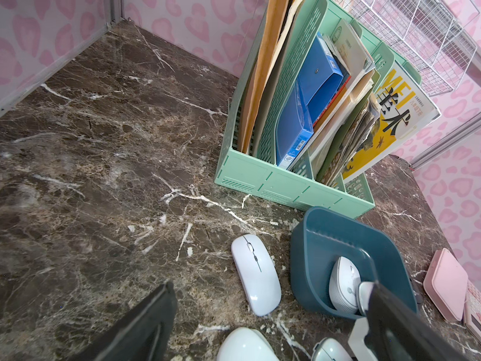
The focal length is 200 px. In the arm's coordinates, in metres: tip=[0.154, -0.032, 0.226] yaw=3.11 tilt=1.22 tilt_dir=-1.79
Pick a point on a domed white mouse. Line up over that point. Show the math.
Domed white mouse: at (333, 347)
Where the gripper would land: (186, 335)
Offset right in the picture ≈ 0.163 m
Offset up in the picture ≈ -0.011 m
Picture right, in the arm's axes = (cos(yaw), sin(yaw)) = (cos(3.11), sin(3.11)) = (-1.000, 0.032)
Picture up, in the arm's axes = (-sin(yaw), cos(yaw)) = (-0.032, -1.000)
Move = offset right × picture right + offset up × picture up = 0.163 × (-1.000, 0.032) + (-0.011) × (-0.032, -1.000) = (-0.163, 0.016) m
Goal = tip + move = (0.154, -0.032) + (-0.163, 0.016) = (-0.009, -0.016) m
Length of the move = √((-0.163)² + 0.016²) = 0.164 m
Lined up already (within 0.02 m)? 0.164 ≥ 0.02, so no
